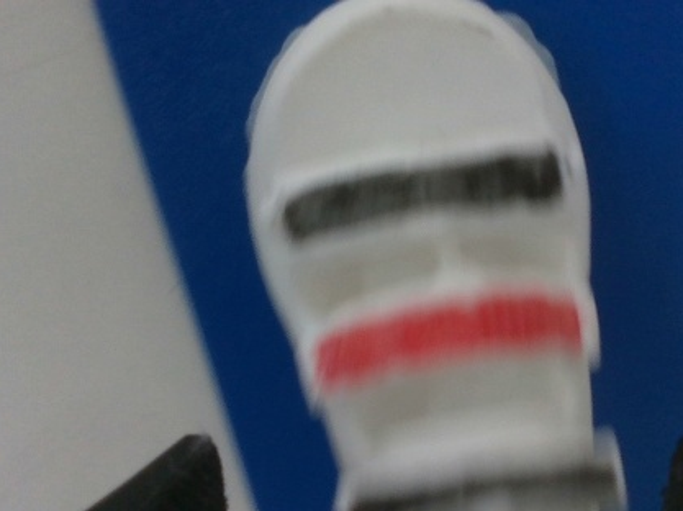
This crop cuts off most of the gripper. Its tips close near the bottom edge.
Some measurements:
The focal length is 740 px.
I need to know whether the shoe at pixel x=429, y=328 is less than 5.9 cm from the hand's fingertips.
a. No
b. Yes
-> b.
